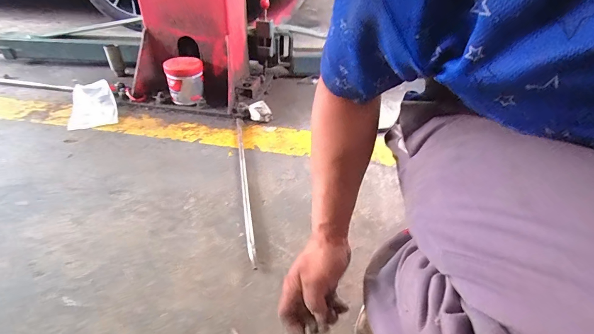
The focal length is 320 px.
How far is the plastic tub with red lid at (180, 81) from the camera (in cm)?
102.6
